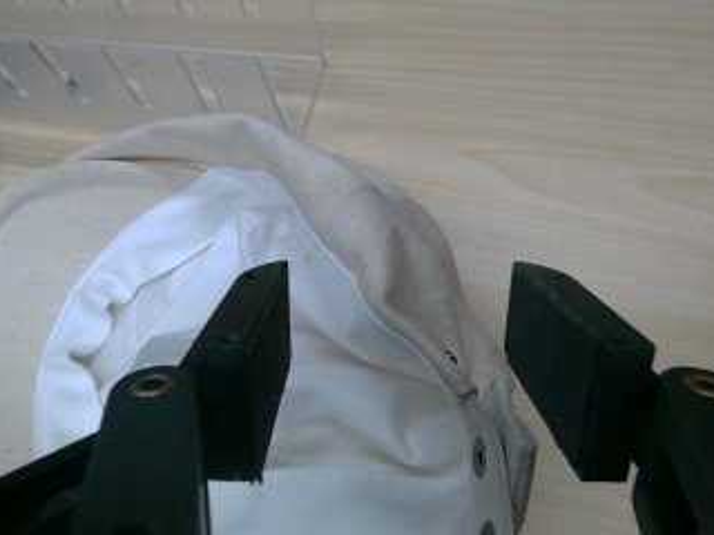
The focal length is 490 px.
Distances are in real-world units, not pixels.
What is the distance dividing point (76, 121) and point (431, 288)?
0.798 ft

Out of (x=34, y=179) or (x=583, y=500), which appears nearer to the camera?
(x=583, y=500)

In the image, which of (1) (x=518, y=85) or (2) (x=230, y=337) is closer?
(2) (x=230, y=337)

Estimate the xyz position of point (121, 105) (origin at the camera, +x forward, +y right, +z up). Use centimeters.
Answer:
(25.3, -12.3, 8.5)

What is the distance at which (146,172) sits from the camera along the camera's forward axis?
0.256m

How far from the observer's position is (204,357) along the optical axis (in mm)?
71

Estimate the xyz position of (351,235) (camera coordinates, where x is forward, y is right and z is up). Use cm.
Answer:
(14.5, -0.2, 1.0)

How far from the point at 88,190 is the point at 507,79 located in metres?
0.237

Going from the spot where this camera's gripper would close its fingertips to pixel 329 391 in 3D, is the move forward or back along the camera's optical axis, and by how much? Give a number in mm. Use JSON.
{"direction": "forward", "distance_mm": 49}

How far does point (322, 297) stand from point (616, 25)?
0.229 m

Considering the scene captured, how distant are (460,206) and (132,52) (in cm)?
16.4

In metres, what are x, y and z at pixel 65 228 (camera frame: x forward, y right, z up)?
(0.263, -0.158, 0.021)

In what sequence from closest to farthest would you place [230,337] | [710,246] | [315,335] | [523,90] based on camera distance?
[230,337]
[315,335]
[710,246]
[523,90]

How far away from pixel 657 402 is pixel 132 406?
0.071m

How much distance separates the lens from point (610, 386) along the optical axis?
72mm

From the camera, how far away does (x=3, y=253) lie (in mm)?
263

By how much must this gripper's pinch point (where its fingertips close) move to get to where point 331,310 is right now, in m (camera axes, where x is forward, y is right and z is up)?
(0.055, -0.018, -0.009)

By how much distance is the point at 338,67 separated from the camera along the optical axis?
0.277m

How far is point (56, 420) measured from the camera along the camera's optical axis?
22.1 cm

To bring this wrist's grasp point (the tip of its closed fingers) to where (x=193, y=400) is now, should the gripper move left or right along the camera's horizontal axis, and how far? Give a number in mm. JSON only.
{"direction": "left", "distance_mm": 31}

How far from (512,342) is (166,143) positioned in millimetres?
182

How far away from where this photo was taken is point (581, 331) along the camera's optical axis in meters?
0.076

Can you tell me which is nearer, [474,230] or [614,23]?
[474,230]

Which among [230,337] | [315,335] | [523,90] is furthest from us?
[523,90]

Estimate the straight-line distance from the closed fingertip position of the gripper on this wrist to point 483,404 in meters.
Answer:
0.031

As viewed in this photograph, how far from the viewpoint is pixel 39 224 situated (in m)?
0.266

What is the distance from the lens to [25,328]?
0.803 ft
